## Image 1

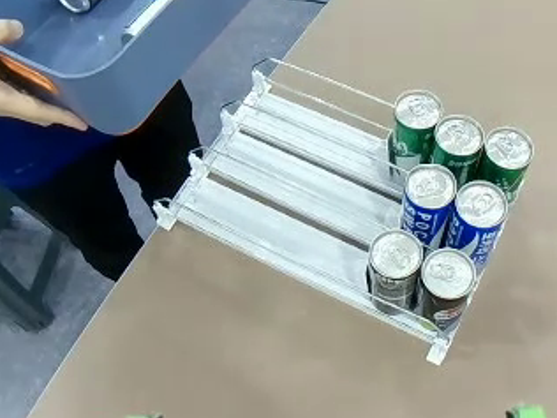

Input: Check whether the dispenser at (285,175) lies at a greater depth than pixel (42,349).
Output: No
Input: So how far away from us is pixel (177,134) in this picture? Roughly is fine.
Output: About 4 feet
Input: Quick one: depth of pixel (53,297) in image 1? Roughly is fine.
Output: About 6 feet
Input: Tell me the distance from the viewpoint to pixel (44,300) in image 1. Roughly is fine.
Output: About 6 feet
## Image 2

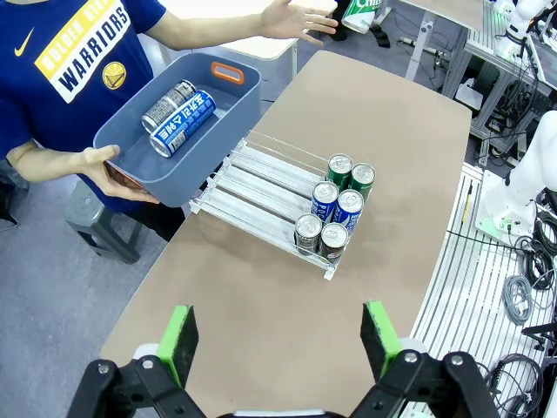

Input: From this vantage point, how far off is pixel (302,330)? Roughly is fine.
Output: About 2 feet
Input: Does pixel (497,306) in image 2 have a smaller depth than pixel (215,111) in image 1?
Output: Yes
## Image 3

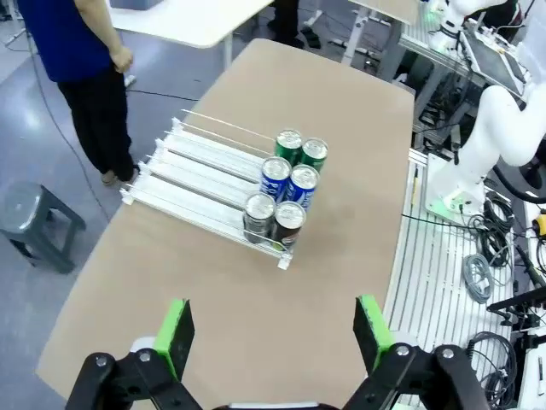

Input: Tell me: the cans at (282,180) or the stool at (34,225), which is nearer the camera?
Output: The cans
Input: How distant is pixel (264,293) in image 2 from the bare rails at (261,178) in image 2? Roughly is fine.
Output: About 1 foot
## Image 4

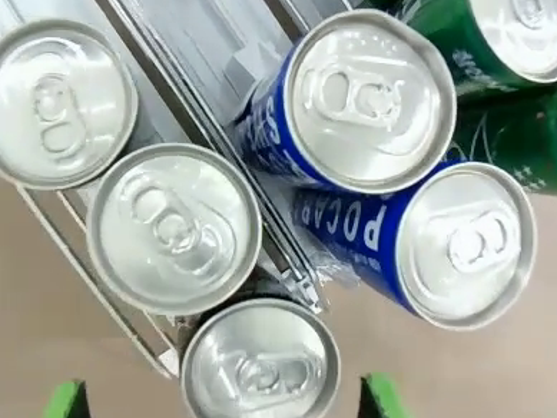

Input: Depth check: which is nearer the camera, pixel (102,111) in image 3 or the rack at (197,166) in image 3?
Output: The rack at (197,166) in image 3
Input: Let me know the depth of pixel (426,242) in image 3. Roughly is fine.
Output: About 3 feet
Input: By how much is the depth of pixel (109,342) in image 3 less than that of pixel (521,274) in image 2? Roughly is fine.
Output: 1 foot
